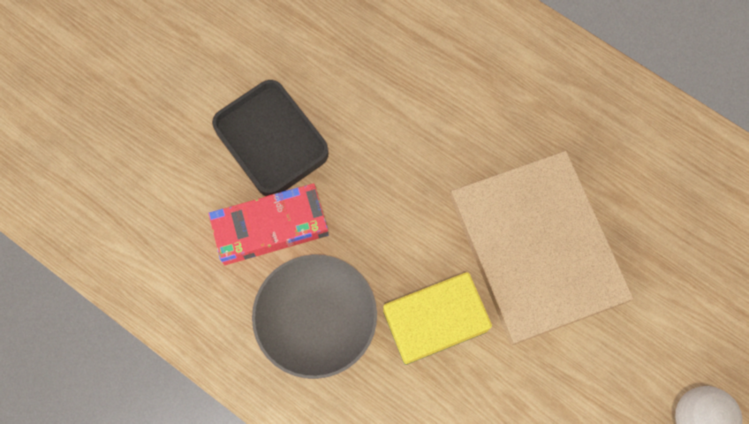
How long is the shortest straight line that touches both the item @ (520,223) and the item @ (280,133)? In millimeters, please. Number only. 129
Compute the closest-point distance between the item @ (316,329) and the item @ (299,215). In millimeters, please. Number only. 18
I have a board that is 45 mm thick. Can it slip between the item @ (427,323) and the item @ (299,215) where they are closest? Yes
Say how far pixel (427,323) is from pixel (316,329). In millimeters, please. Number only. 108
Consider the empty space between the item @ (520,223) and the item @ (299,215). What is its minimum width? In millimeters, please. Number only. 127
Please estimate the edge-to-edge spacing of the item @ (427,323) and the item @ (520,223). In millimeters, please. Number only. 15
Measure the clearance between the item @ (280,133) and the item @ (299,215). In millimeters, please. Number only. 6
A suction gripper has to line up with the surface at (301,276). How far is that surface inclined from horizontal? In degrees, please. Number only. 37
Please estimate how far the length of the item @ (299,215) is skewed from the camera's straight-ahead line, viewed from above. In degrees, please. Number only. 73
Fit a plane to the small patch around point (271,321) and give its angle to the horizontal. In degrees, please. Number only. 35
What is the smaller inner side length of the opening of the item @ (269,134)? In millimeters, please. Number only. 75
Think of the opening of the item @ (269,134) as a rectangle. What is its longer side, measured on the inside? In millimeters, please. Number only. 98
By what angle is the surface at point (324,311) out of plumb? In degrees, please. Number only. 90
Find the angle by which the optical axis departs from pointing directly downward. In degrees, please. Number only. 17
